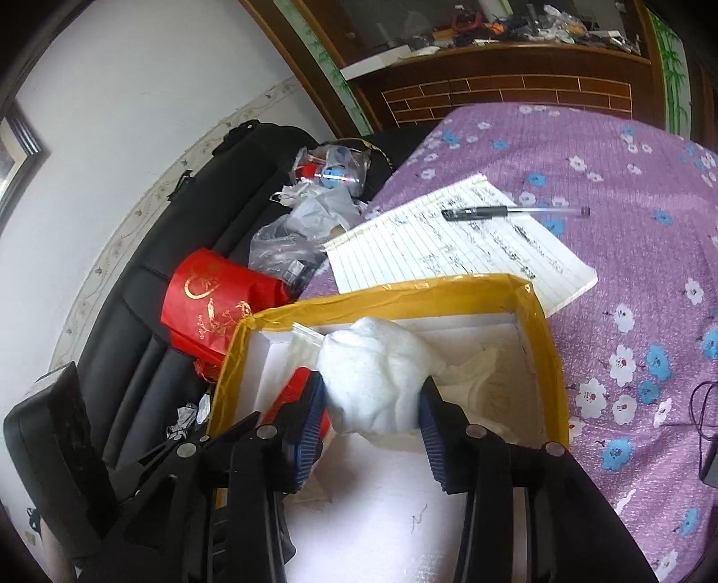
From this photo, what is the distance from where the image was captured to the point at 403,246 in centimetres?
24.5

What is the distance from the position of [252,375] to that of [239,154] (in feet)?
3.450

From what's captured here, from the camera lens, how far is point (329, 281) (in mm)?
268

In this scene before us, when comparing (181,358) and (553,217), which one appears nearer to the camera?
(553,217)

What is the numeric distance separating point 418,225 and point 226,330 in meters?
0.496

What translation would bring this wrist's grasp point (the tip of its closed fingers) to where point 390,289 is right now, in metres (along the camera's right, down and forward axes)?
(0.014, -0.049, 0.042)

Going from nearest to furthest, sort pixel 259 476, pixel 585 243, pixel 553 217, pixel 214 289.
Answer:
1. pixel 259 476
2. pixel 585 243
3. pixel 553 217
4. pixel 214 289

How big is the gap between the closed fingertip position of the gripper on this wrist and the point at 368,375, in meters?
0.021

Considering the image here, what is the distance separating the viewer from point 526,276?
179 millimetres

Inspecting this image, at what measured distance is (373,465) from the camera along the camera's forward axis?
15.3 cm

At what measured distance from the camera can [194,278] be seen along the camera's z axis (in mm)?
557

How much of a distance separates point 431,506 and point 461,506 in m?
0.017

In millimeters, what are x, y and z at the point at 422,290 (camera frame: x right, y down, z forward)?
(34, -11, 164)

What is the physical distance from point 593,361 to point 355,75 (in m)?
1.204

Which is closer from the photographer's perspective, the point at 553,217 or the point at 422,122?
the point at 553,217

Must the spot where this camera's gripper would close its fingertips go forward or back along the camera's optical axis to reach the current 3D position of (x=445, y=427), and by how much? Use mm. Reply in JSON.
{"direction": "back", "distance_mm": 48}

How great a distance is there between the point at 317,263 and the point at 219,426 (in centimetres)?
65.9

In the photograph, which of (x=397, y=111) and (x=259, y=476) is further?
(x=397, y=111)

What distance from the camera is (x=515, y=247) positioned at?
196 mm

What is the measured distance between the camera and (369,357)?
11.5 centimetres

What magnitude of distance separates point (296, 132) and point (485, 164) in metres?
1.074

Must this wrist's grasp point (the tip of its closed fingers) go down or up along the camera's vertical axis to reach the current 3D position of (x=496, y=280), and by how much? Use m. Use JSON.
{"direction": "up", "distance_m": 0.052}

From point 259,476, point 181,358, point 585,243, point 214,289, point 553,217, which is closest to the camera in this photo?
point 259,476

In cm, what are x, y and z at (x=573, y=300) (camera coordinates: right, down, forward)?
(14.6, -0.6, 15.5)

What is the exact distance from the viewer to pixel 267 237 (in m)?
0.779

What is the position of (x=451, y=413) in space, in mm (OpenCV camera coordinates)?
(30, 37, 89)

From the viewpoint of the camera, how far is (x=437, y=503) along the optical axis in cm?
12.6
